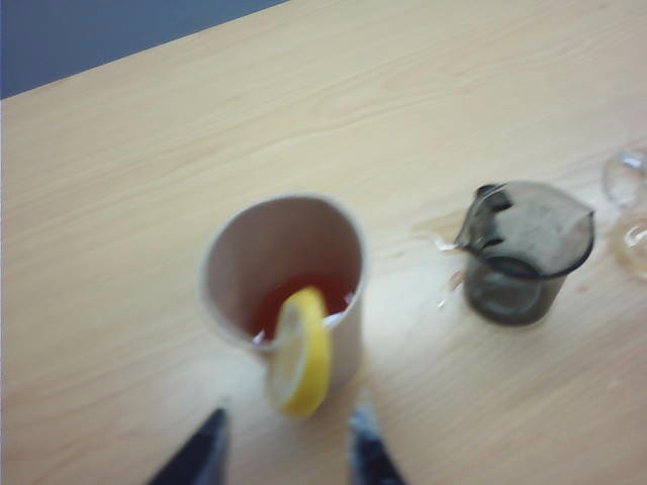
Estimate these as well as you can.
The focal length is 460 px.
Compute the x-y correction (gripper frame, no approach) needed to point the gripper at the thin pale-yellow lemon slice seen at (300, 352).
It's 0.2cm left and 3.0cm down in the gripper's frame.
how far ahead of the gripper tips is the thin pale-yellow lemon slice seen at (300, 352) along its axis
Still 5.5cm.
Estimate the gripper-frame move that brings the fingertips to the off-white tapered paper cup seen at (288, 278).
Using the gripper's own axes, the move from the fingertips to the off-white tapered paper cup seen at (288, 278) is 1.6cm left, 6.0cm down and 14.8cm forward.
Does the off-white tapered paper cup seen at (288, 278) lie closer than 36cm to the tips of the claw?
Yes.
